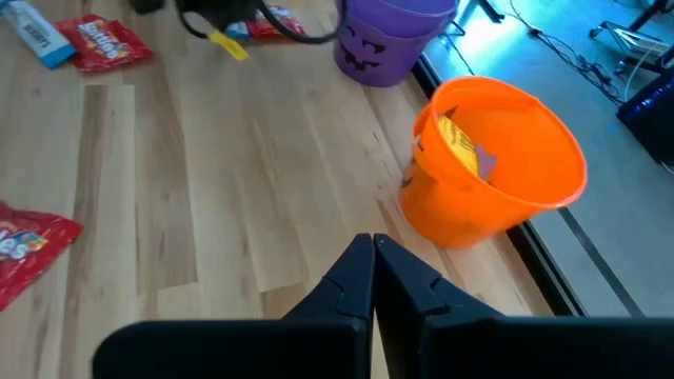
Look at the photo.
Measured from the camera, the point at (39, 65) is 0.34 meters away.
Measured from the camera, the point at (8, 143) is 0.29 meters away.
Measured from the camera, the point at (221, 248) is 0.29 meters away.
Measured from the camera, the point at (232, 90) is 0.40 meters away.
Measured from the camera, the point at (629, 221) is 1.78 meters away.
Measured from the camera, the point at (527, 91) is 2.23 meters away.
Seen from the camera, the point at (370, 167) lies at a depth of 0.38 meters.
